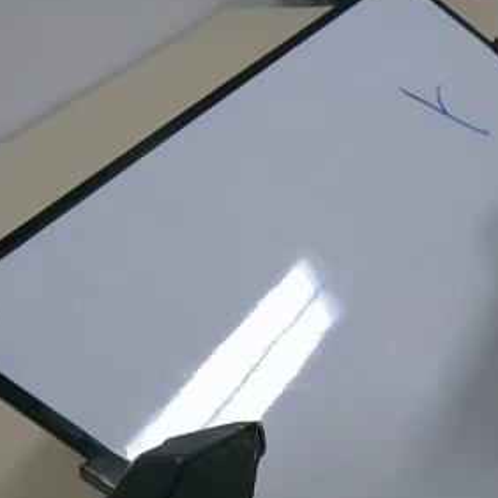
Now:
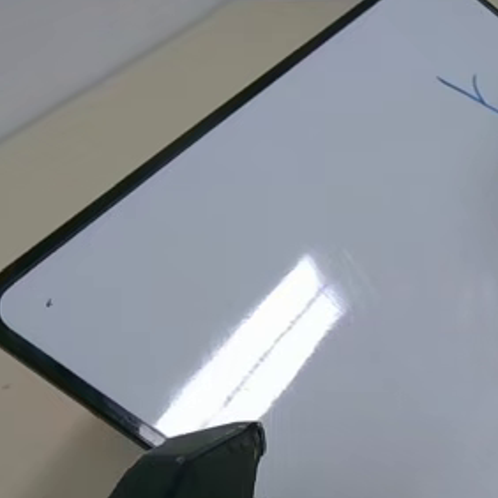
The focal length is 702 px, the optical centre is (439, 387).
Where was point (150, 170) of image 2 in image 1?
[102, 180]
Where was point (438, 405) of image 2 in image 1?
[388, 415]
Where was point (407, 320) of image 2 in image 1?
[359, 330]
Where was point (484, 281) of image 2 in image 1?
[440, 291]
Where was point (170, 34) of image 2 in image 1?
[157, 42]
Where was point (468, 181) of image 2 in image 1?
[428, 191]
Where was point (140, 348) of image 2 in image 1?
[83, 357]
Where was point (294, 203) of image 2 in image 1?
[247, 213]
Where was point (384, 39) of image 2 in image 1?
[347, 50]
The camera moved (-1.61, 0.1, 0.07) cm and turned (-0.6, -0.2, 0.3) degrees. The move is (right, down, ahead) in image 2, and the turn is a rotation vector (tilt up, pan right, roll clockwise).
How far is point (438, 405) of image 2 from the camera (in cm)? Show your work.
Match in image 1: (388, 415)
Lens distortion: small
Corrected for the turn = (388, 415) rotated by (0.6, 0.2, -0.3) degrees = (391, 408)
Parallax in x = 391 - 438 = -47 px
Pixels from centre = 391 - 439 = -48 px
Depth = (focal length * move right - pixels from centre * move ahead) / parallax = (702 * (-1.61) - (-48) * 0.07) / (-47) = (-1130.22 - (-3.36)) / (-47) = -1126.86 / (-47) = 24.0 cm
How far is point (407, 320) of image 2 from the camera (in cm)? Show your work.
Match in image 1: (359, 330)
Lens distortion: small
Corrected for the turn = (359, 330) rotated by (0.6, 0.2, -0.3) degrees = (361, 323)
Parallax in x = 361 - 407 = -46 px
Pixels from centre = 361 - 439 = -78 px
Depth = (focal length * move right - pixels from centre * move ahead) / parallax = (702 * (-1.61) - (-78) * 0.07) / (-46) = (-1130.22 - (-5.46)) / (-46) = -1124.76 / (-46) = 24.5 cm
